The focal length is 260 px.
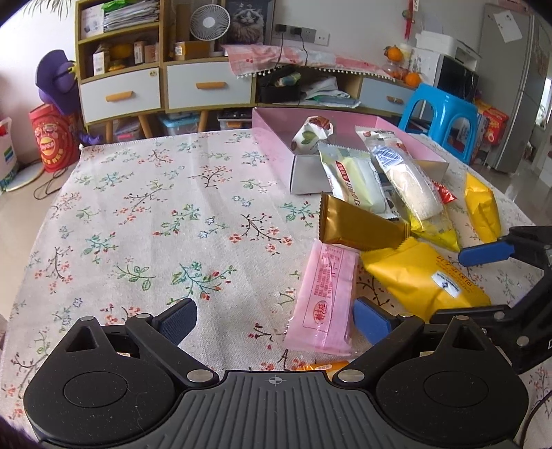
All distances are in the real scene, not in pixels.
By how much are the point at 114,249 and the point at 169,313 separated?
132 millimetres

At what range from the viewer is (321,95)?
3.568 ft

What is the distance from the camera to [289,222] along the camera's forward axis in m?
0.246

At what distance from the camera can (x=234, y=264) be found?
201 millimetres

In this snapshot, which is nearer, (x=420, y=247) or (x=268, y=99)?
(x=420, y=247)

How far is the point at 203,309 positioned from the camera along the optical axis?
168 millimetres

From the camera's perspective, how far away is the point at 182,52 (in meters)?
0.783

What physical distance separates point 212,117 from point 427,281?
1.168 m

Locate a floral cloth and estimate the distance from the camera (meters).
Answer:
(172, 214), 0.240 meters

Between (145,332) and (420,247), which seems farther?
(420,247)

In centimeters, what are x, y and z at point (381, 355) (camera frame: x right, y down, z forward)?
(3.2, 3.6, 6.9)

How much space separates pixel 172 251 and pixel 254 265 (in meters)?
0.071

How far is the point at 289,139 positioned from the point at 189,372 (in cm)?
38.8

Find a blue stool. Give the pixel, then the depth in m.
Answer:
(445, 114), 0.886 m

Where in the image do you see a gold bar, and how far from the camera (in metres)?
(358,226), 0.201 metres

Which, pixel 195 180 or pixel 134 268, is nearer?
pixel 134 268

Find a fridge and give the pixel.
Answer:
(518, 86)

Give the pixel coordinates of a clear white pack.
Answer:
(410, 182)

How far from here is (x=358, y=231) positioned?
201 mm

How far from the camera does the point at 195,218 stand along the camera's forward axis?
0.238m

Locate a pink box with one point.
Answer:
(424,151)

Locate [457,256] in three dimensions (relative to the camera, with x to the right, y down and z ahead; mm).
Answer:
(190, 19, 221)

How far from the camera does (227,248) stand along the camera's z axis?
21.3 centimetres
